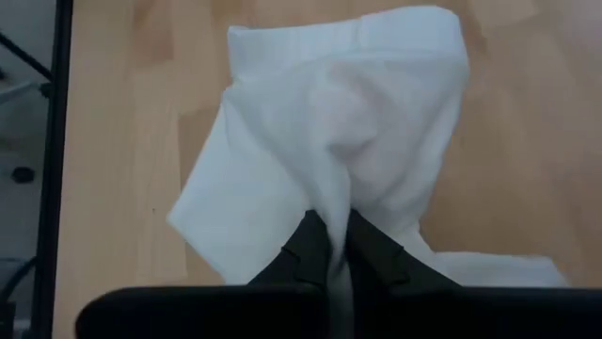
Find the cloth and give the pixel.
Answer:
(329, 152)

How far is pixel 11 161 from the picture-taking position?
4.159ft

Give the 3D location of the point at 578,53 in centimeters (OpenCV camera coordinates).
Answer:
(19.9, -8.6, 22.0)

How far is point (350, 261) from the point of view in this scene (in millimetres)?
85

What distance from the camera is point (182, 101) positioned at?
276 mm

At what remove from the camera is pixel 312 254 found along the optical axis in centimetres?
7.1

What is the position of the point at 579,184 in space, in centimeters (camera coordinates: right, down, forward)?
(18.0, 0.8, 19.6)

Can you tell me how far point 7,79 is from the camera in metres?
1.377

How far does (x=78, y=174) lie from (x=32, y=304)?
110mm

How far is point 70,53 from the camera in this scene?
12.79 inches

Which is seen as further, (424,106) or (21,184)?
(21,184)

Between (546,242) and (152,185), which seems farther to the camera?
(152,185)

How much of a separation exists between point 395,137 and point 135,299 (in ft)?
0.366

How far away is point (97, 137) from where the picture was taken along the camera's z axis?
285mm

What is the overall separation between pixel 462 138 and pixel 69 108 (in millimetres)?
361

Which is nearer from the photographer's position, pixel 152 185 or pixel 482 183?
pixel 482 183

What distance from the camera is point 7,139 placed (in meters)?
1.306

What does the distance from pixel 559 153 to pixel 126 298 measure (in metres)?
0.258
